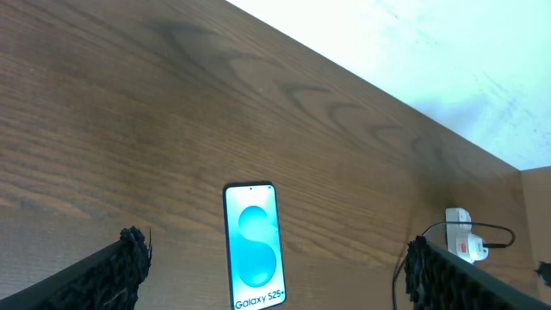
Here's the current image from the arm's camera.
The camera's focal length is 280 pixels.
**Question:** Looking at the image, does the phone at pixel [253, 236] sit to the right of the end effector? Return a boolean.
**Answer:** False

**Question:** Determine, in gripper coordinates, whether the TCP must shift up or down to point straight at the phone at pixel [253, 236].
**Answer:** Down

